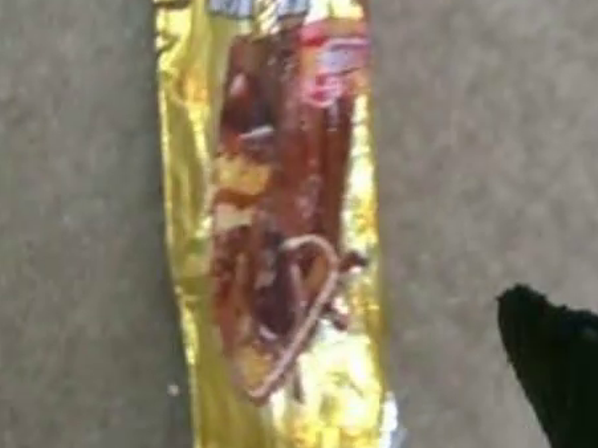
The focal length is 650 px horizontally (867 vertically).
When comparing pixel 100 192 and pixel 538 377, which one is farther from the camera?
pixel 100 192

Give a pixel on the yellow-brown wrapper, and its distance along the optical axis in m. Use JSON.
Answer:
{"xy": [276, 233], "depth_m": 0.198}

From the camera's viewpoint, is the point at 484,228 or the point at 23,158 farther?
the point at 484,228

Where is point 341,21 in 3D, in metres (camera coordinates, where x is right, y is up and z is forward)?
(0.013, 0.049, 0.224)

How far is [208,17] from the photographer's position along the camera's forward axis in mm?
209

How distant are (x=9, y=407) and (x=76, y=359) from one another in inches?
0.82

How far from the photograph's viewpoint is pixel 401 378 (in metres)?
0.211

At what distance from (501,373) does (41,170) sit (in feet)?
0.513

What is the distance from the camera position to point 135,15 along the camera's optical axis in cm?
21.2

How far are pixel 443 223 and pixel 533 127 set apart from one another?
0.166ft

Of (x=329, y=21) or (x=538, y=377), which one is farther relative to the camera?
(x=329, y=21)

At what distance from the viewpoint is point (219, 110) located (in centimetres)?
20.2

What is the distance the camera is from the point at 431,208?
23.1 cm

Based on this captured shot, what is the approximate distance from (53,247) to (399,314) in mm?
111

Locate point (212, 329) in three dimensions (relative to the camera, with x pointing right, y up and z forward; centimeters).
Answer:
(-2.5, -2.3, 18.5)

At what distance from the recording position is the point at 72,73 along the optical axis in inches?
7.82

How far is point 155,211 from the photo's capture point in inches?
7.72

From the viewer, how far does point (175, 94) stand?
200 mm
